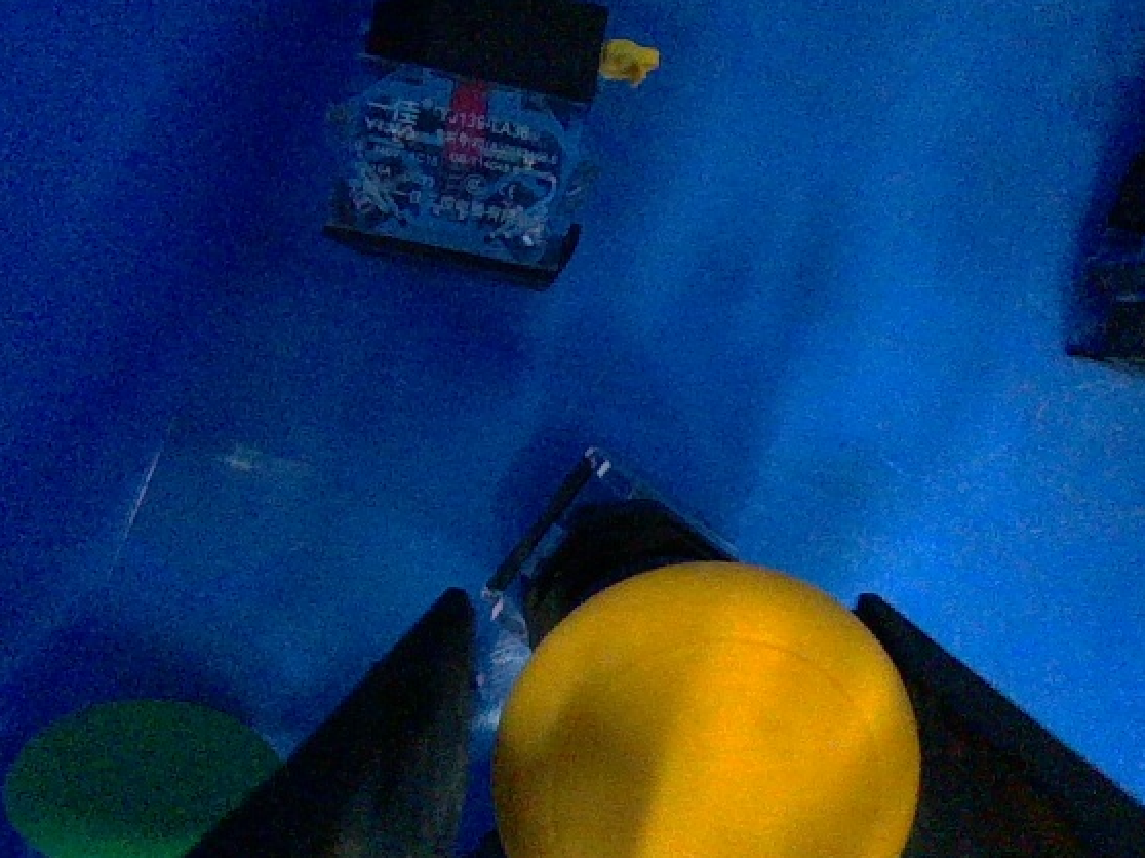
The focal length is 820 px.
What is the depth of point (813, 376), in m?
0.143
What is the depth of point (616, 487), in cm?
13.7
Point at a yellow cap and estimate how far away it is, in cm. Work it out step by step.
Pixel: (708, 752)
Edges: (499, 739), (916, 739)
Size in pixels = 916 - 499 = 417 px
True size ~ 3.5 cm
Distance = focal length * true size / size in pixels = 820 * 3.5 / 417 = 6.9 cm
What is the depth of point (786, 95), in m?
0.142
